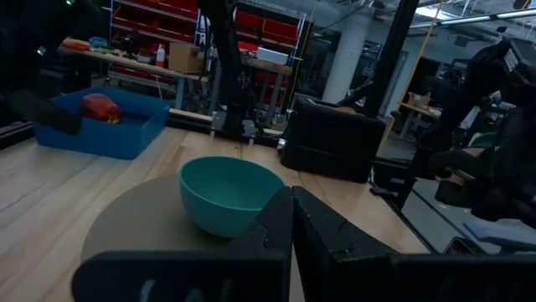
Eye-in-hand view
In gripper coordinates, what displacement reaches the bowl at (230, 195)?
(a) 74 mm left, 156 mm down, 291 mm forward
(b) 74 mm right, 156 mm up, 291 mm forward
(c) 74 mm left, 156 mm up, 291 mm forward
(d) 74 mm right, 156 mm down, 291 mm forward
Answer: (a)
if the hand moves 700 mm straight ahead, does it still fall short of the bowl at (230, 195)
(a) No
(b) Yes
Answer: (a)
